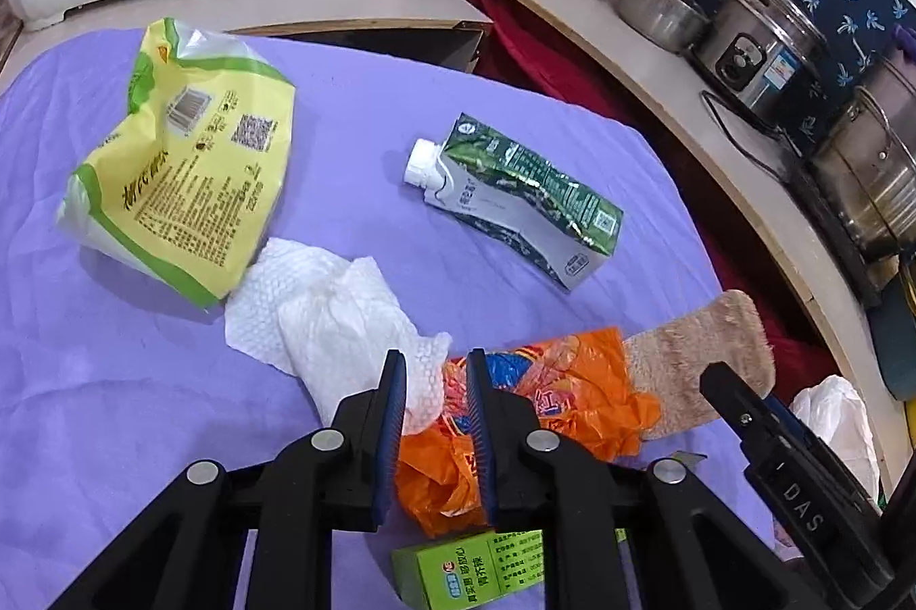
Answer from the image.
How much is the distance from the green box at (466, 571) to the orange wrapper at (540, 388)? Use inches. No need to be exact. Roughly 4 in
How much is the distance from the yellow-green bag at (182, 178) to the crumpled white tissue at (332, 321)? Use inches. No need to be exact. Roughly 4 in
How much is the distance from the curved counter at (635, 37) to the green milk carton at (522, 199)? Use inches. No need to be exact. Roughly 24 in
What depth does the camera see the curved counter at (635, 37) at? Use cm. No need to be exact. Roughly 62 cm
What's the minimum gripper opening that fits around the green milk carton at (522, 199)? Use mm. Roughly 60 mm
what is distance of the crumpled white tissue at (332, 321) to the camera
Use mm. Roughly 165 mm
